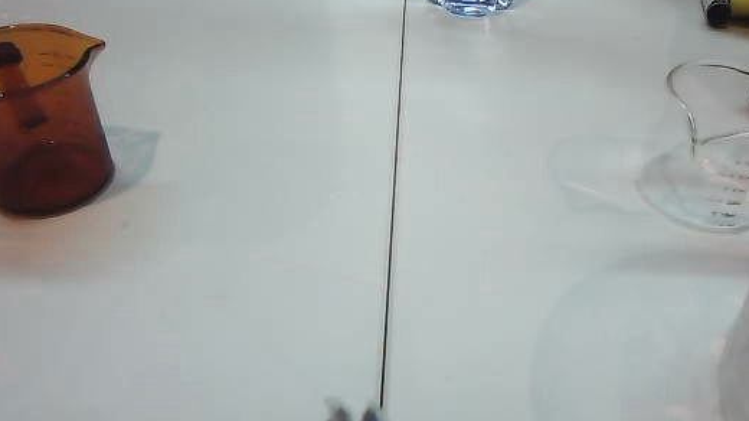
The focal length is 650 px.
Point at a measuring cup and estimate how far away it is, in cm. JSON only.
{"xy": [22, 100], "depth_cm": 24.5}
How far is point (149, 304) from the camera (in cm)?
24.5
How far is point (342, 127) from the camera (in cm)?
34.0
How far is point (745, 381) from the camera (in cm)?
21.1
